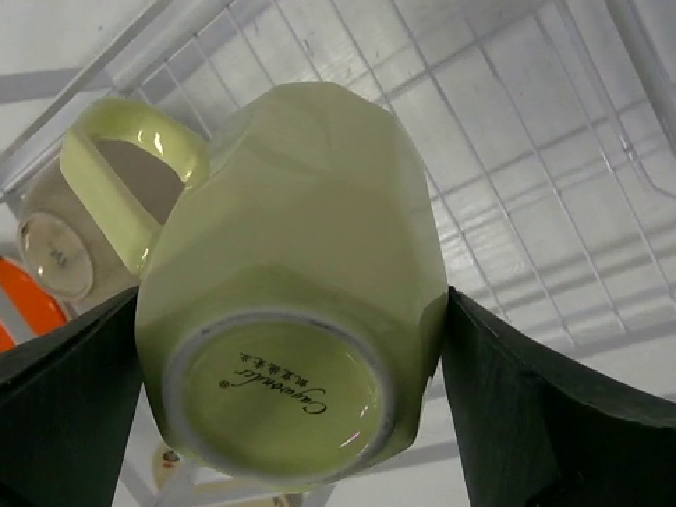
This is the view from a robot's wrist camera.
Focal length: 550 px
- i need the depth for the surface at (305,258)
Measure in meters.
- Somewhere near 0.108 m.
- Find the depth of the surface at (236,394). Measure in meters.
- I'd estimate 0.114 m.
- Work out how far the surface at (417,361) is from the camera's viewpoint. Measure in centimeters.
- It's roughly 11.4 cm from the lens.
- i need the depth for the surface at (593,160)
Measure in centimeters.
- It's 30.1 cm away.
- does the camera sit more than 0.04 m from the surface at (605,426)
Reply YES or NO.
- YES
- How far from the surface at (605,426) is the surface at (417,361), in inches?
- Approximately 2.0 in.
